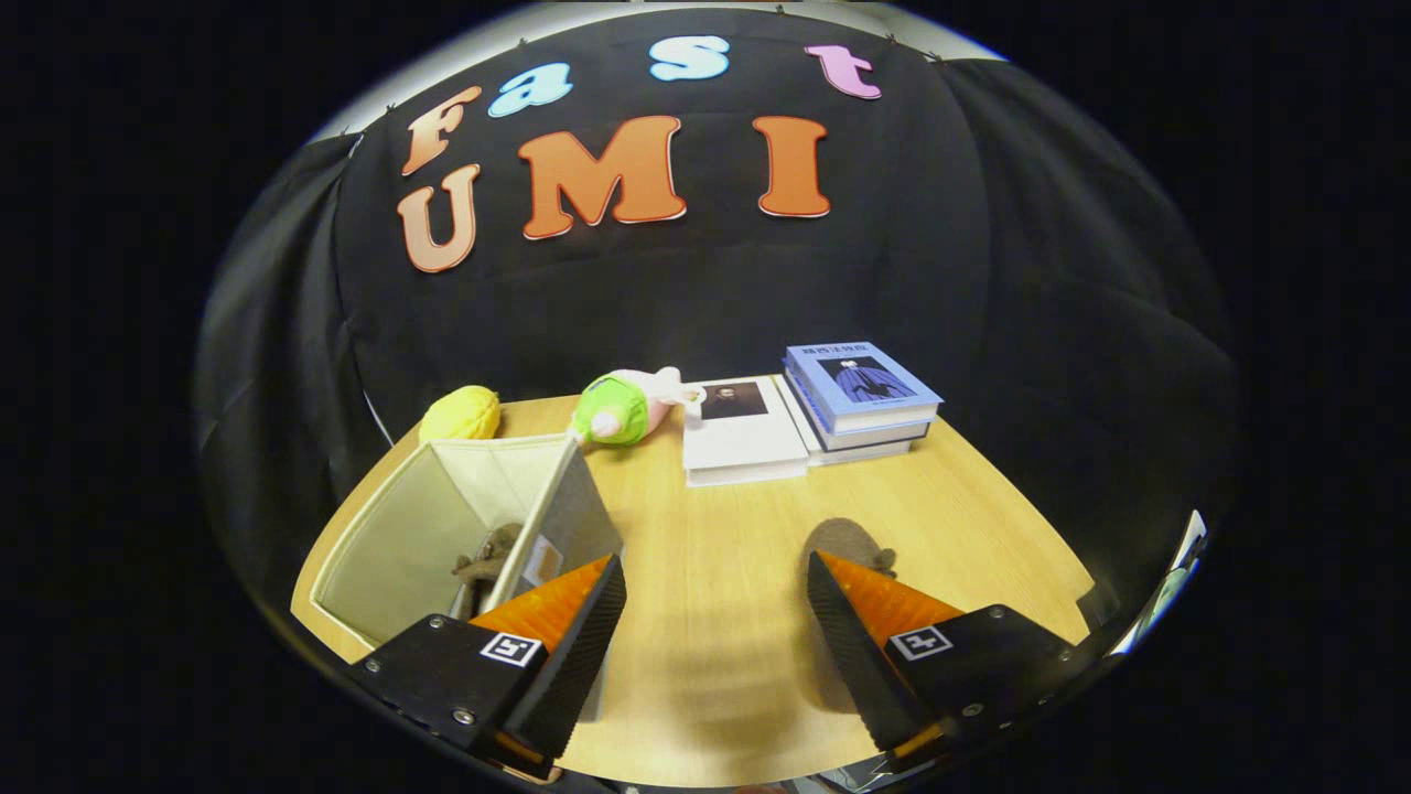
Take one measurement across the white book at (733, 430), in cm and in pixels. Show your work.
Actual span ≈ 15.8 cm
Endpoints: (683, 436), (793, 424)
Span in the image = √((793 - 683)² + (436 - 424)²) = 111 px
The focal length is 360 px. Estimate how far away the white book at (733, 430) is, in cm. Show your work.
Distance = focal length × actual span / span in the image = 360 × 15.8 / 111 = 51.2 cm
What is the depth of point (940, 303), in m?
0.705
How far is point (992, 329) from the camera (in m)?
0.684
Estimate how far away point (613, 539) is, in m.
0.336
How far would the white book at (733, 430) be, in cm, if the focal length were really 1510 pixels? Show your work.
Distance = focal length × actual span / span in the image = 1510 × 15.8 / 111 = 214.9 cm
